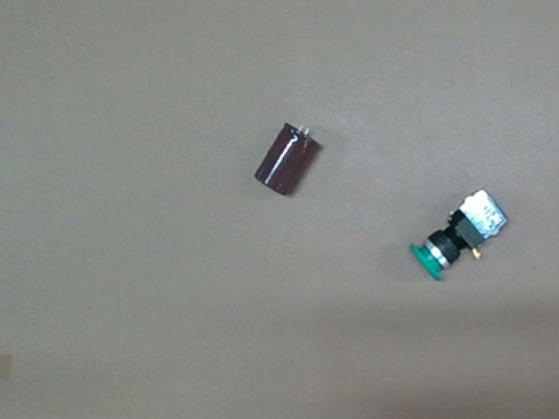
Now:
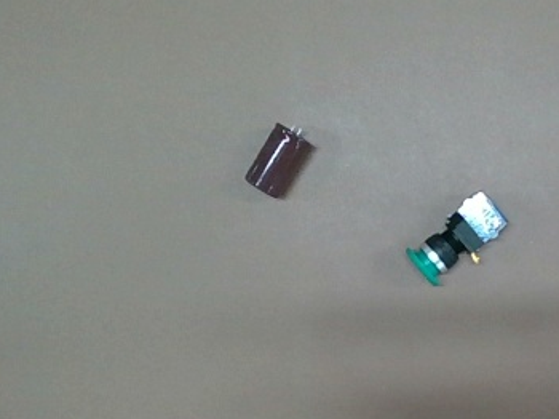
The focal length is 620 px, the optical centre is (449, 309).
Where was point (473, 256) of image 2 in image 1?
[474, 252]
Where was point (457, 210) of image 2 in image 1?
[459, 207]
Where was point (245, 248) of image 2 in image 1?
[253, 244]
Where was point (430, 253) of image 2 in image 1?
[433, 249]
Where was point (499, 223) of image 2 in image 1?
[499, 220]
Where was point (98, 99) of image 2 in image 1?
[112, 100]
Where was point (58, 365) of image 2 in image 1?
[72, 356]
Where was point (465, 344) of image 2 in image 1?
[466, 337]
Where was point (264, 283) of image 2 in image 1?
[272, 278]
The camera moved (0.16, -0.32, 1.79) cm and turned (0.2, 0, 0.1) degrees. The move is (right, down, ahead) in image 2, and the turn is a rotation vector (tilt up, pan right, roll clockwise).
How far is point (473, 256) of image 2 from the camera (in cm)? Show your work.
In image 1: (474, 252)
Lens distortion: small
With the camera's turn undone = (474, 252) rotated by (-0.2, 0, -0.1) degrees = (474, 254)
Parallax in y = 254 - 256 = -2 px, too small to triangulate
Depth ≈ 48.8 cm
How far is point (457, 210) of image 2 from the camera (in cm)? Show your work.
In image 1: (459, 207)
Lens distortion: small
With the camera's turn undone = (459, 207) rotated by (-0.2, 0, -0.1) degrees = (459, 209)
Parallax in x = 459 - 457 = 2 px, too small to triangulate
Depth ≈ 48.2 cm
